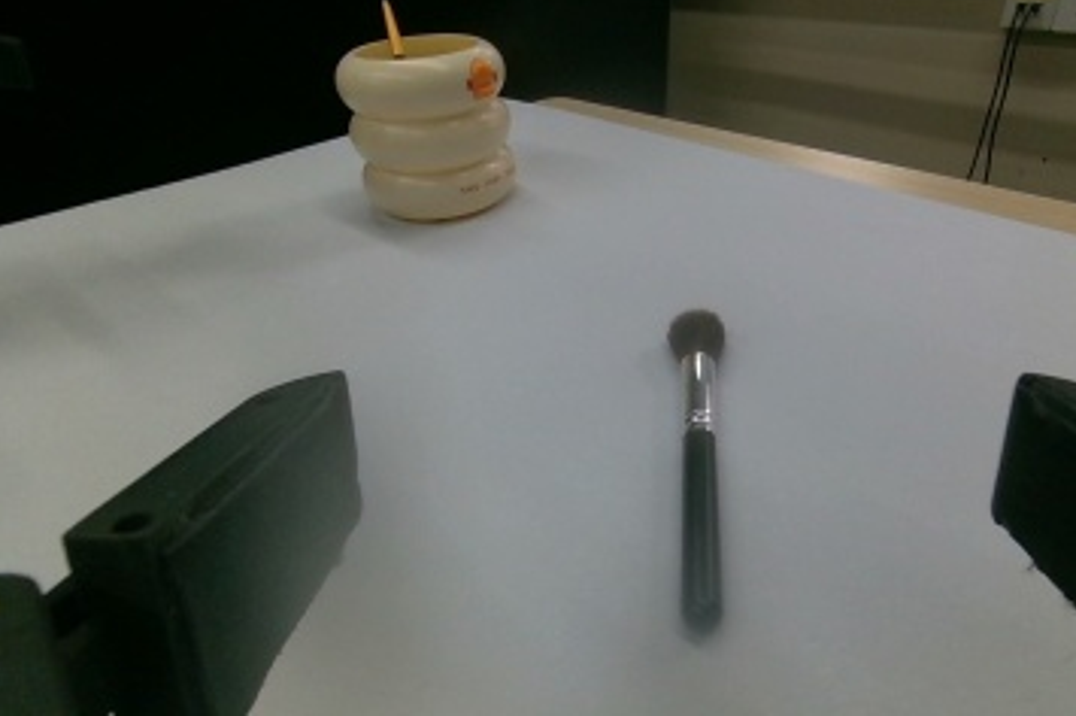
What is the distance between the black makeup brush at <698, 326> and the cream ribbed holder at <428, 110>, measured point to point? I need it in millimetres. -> Roughly 217 mm in a straight line.
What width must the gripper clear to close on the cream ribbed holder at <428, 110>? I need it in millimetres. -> The cream ribbed holder at <428, 110>: about 94 mm.
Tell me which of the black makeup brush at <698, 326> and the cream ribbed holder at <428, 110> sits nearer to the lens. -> The black makeup brush, I think.
